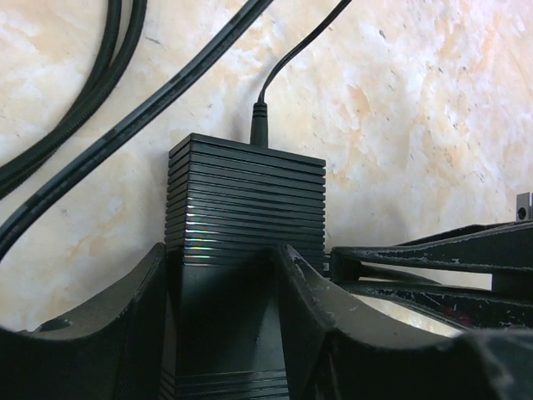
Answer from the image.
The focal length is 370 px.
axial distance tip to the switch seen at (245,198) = 0.7 in
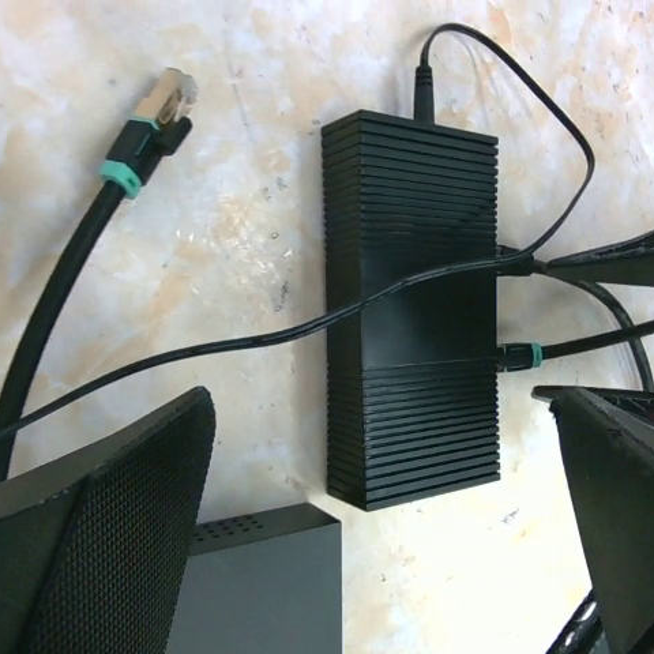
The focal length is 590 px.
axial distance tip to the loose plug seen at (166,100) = 3.5 in
